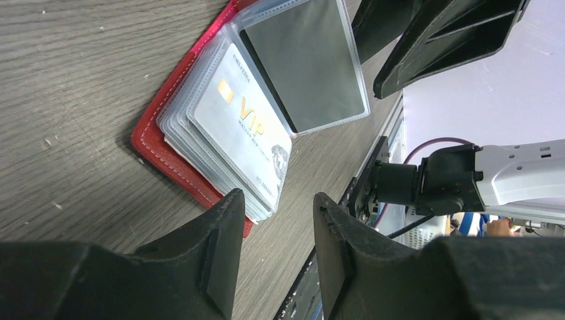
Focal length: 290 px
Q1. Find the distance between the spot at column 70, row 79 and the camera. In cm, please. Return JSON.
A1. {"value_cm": 10.1}

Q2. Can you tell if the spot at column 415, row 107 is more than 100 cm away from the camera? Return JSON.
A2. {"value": false}

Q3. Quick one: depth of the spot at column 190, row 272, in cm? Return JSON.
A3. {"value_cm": 6.3}

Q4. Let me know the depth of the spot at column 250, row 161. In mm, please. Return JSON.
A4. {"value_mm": 159}

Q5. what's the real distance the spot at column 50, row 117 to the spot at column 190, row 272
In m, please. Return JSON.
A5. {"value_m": 0.078}

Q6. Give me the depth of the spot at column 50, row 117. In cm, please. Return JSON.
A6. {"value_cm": 9.6}

